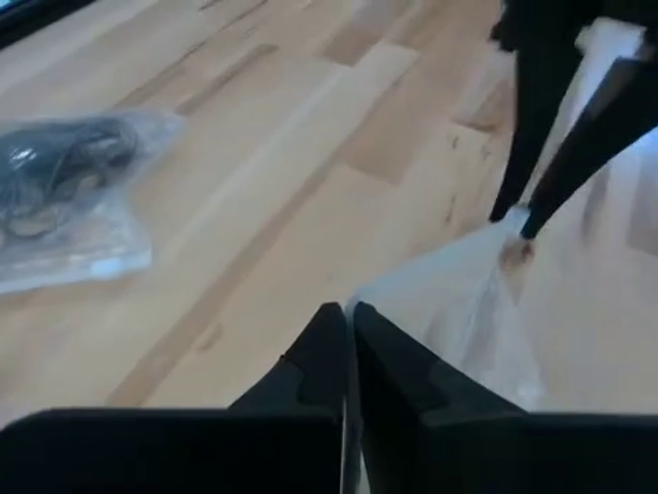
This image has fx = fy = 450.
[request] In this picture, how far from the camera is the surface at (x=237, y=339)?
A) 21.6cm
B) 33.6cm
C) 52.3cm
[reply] A)
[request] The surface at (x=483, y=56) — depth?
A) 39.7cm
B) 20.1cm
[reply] A)
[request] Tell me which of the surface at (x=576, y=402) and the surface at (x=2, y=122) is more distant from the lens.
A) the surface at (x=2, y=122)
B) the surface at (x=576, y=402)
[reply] A)
